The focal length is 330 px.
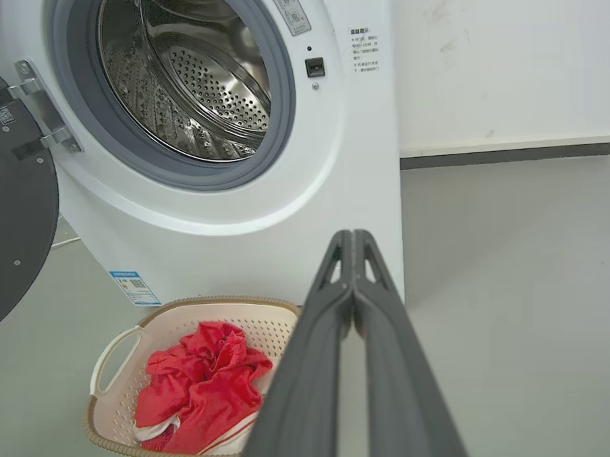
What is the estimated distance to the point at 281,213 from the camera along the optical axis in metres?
0.557

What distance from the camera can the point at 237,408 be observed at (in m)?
0.536

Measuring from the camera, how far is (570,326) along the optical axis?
0.556m

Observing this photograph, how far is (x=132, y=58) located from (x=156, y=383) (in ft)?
2.171

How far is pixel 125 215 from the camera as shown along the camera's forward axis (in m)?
0.616

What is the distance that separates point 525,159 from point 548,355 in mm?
699

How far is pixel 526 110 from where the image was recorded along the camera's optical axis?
89.0 cm

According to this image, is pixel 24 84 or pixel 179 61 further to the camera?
pixel 179 61

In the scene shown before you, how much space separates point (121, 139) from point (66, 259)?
74.7 cm

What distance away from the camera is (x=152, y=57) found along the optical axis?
0.802m

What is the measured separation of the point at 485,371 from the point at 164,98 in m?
0.891

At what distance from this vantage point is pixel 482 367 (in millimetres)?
545

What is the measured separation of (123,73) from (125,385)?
0.599 m

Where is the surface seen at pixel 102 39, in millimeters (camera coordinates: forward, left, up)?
(523, 305, 286)

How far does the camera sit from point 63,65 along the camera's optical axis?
48.1cm

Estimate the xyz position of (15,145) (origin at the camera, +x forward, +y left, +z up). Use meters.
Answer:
(0.494, 0.400, 0.115)

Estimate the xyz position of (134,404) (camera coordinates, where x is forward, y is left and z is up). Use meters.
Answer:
(0.559, 0.269, -0.279)

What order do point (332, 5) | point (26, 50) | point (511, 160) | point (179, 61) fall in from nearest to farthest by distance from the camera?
point (332, 5) < point (26, 50) < point (179, 61) < point (511, 160)

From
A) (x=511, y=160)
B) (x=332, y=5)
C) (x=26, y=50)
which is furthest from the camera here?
(x=511, y=160)

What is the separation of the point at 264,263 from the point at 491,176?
0.760m

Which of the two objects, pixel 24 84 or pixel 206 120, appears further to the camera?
pixel 206 120

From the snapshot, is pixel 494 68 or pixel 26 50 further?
pixel 494 68

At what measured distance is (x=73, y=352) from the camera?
2.588ft
